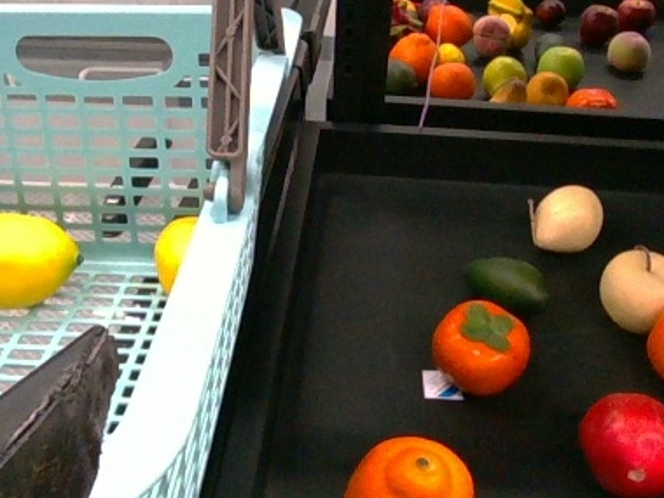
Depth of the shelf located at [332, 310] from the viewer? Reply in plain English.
About 74.7 cm from the camera.
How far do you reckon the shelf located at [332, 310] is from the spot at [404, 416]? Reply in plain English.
Approximately 15.8 cm.
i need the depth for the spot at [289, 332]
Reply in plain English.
About 69.3 cm.
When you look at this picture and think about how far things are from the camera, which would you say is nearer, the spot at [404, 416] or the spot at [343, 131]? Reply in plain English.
The spot at [404, 416], by the look of it.
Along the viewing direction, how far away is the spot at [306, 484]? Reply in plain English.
Its depth is about 56.6 cm.
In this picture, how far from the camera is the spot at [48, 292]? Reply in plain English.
Depth: 47.2 cm.
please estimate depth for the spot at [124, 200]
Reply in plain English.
Roughly 51.9 cm from the viewpoint.
